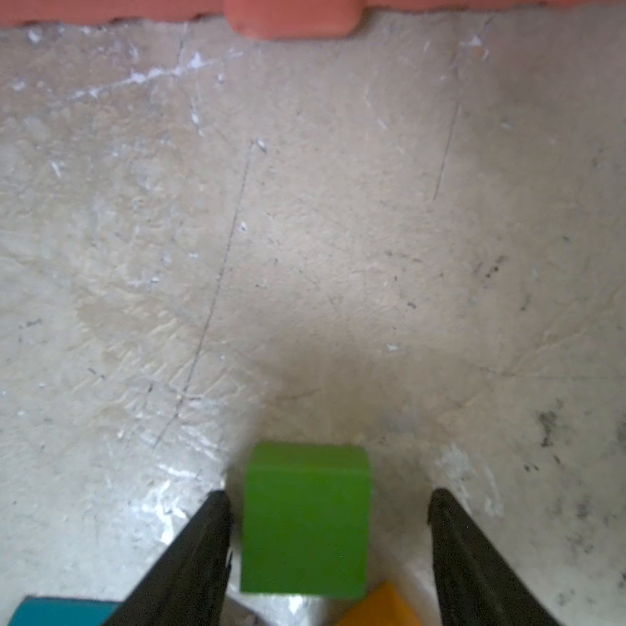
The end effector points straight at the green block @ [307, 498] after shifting 0.4 centimeters left and 1.2 centimeters up.
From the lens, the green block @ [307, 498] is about 8.5 centimeters away.
